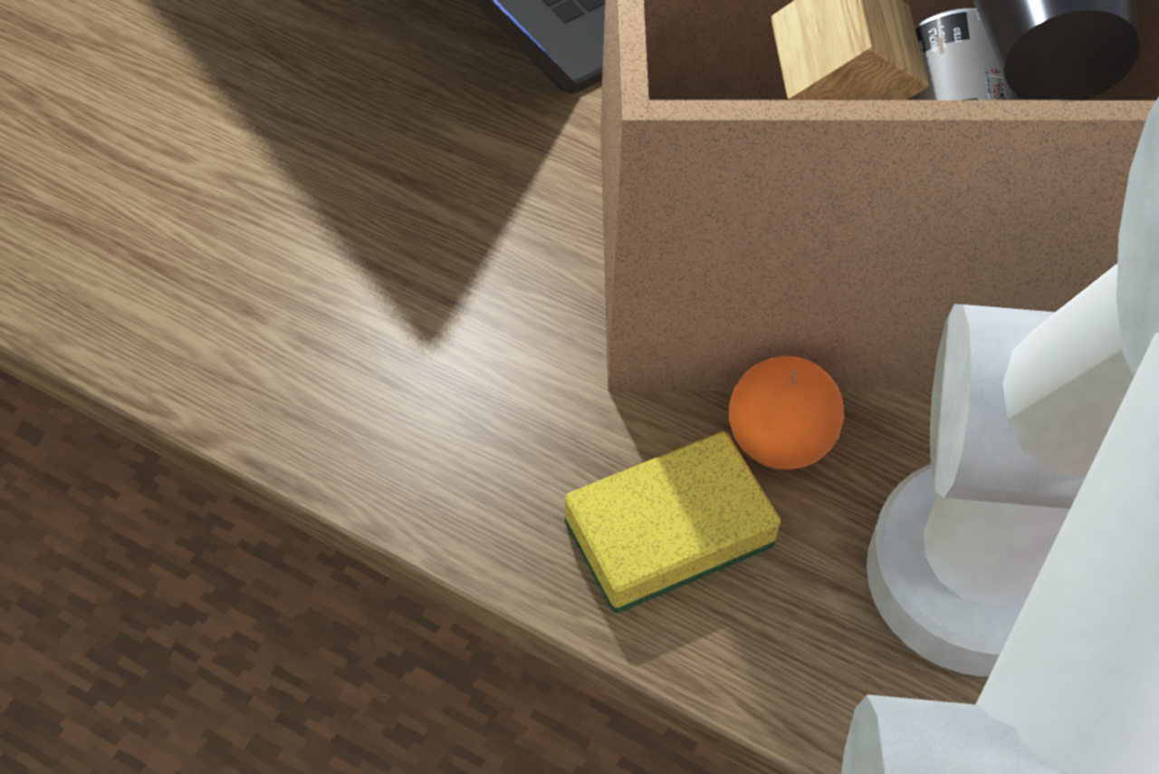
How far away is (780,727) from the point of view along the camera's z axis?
0.789m

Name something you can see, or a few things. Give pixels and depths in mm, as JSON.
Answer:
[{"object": "cube", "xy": [848, 50], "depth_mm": 802}]

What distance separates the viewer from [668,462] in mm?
841

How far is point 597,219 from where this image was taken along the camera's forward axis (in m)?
0.969

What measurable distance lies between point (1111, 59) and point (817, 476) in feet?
0.863

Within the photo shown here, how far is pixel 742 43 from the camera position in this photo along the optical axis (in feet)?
3.066

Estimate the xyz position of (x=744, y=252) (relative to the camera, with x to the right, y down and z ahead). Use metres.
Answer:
(0.083, -0.067, 0.797)

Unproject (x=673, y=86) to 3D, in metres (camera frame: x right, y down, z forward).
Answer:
(0.057, -0.182, 0.963)

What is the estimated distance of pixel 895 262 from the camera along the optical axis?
0.805m

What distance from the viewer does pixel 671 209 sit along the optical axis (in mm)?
769

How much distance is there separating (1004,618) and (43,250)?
0.588 meters

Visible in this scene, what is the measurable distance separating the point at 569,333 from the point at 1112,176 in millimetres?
316

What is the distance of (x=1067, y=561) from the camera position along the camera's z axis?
402mm

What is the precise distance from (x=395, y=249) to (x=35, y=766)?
28.88 inches

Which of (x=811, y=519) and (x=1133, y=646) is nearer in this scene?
(x=1133, y=646)

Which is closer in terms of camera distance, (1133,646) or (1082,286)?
(1133,646)

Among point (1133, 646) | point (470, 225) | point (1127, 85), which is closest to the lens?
point (1133, 646)

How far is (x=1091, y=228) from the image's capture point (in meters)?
0.785
